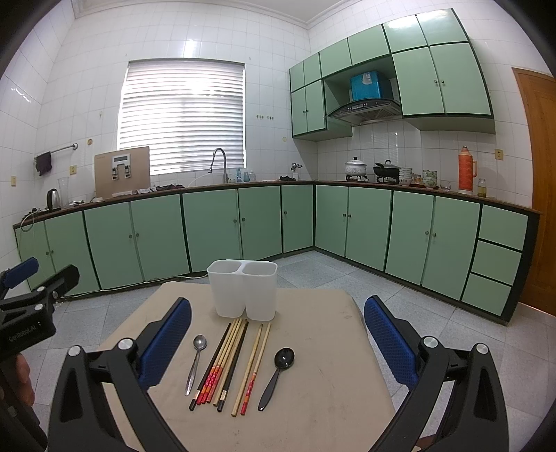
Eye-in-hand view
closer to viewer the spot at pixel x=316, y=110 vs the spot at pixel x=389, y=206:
spot at pixel x=389, y=206
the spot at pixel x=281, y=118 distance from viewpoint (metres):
2.4
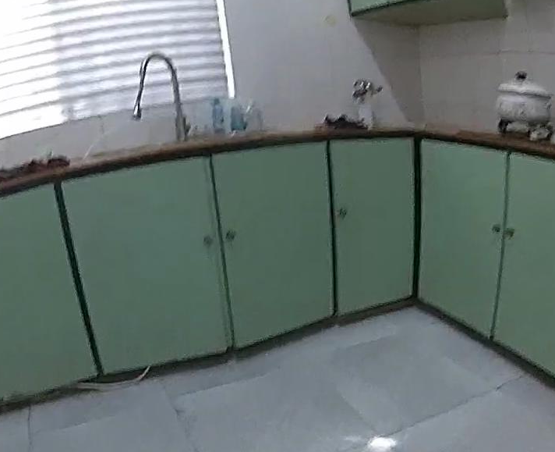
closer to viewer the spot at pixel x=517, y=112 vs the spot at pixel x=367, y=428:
spot at pixel x=367, y=428
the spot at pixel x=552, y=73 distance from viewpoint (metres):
1.8
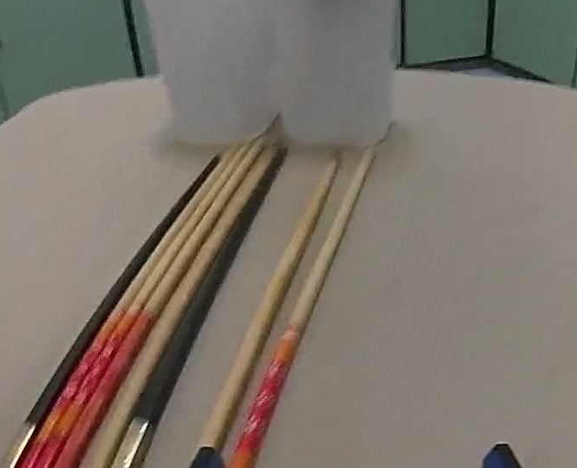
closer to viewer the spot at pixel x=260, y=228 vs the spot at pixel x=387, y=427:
spot at pixel x=387, y=427
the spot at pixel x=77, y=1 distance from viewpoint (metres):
1.4
